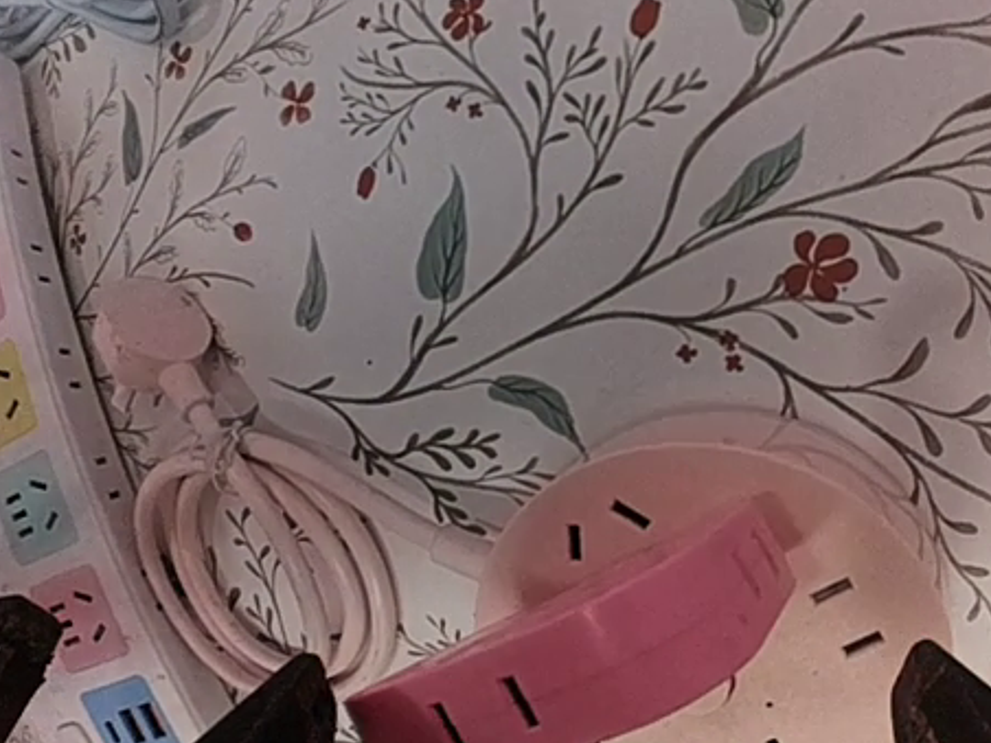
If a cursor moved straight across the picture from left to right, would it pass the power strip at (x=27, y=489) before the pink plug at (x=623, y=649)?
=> yes
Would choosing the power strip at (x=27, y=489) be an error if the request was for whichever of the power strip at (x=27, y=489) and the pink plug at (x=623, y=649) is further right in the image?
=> yes
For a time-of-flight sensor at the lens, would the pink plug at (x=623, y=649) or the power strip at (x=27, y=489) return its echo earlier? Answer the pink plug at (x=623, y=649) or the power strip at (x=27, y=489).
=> the pink plug
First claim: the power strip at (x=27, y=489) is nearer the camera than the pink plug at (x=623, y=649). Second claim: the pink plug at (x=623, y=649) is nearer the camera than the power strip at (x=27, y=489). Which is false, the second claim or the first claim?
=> the first claim
